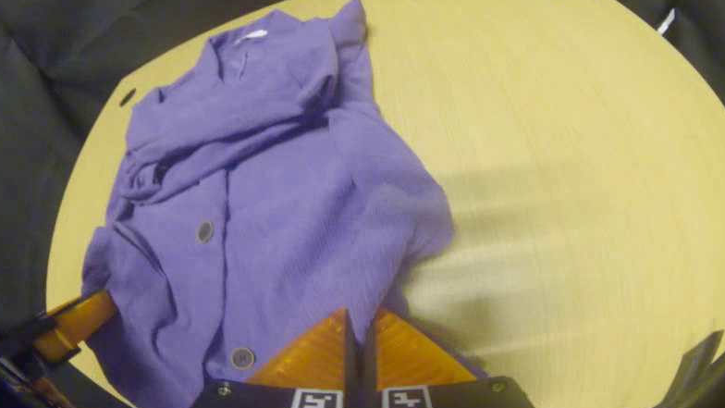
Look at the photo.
which one is more distant point column 310, row 291 or the garment at column 265, row 196 the garment at column 265, row 196
which one is more distant point column 422, row 95 or point column 315, row 350 point column 422, row 95
which one is more distant point column 458, row 173 or point column 222, row 147 point column 222, row 147
I need to know: is point column 176, row 143 over 0.12 meters from the camera? yes
Distance of point column 197, row 161 from the lens? 0.260 meters
Distance of point column 176, row 143 relative to the garment at column 265, row 196? 0.128 meters
